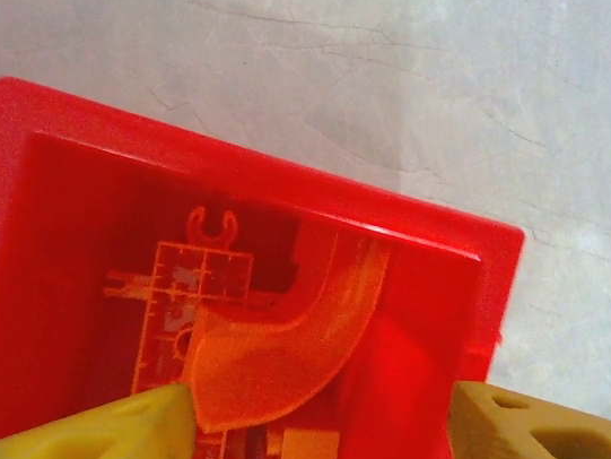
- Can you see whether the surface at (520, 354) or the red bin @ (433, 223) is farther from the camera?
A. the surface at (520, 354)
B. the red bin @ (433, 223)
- A.
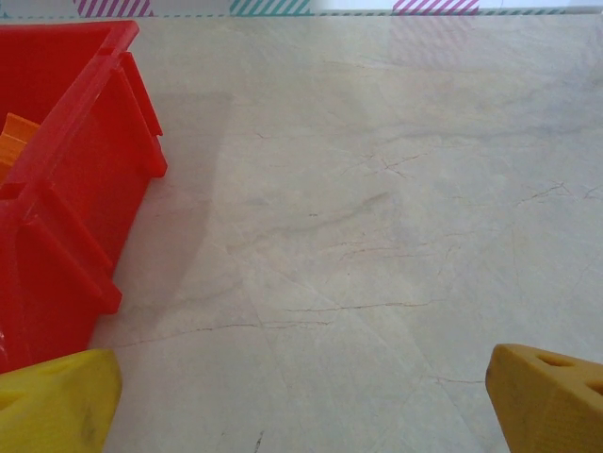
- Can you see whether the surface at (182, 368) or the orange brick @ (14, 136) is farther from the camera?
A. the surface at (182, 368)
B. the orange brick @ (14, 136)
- B.
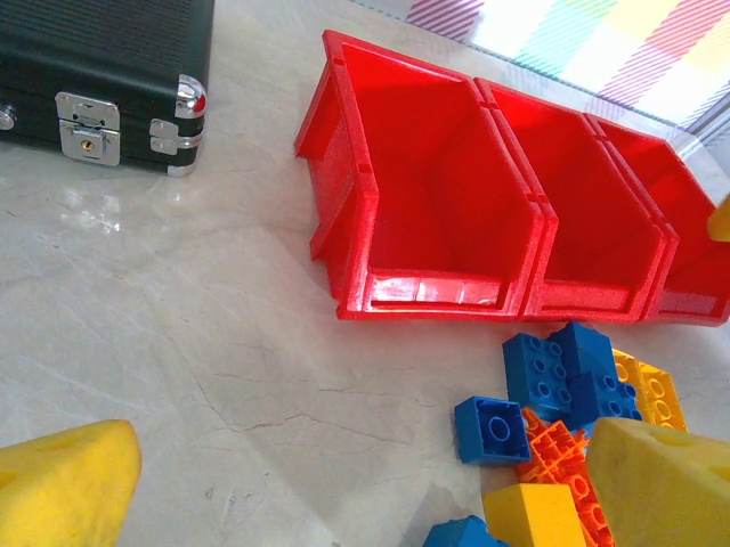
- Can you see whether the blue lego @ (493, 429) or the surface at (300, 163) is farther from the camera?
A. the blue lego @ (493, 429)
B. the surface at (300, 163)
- B.
